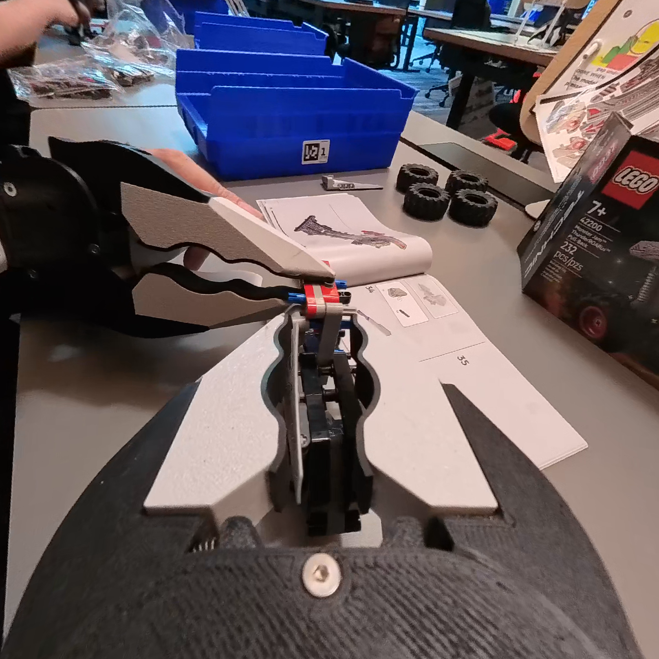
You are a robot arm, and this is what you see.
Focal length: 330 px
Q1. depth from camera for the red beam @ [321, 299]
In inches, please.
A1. It's roughly 5.9 inches from the lens.

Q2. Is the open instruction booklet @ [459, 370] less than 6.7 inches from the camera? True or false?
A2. False.

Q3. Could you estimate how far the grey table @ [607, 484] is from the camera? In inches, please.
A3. 8.0 inches or so.

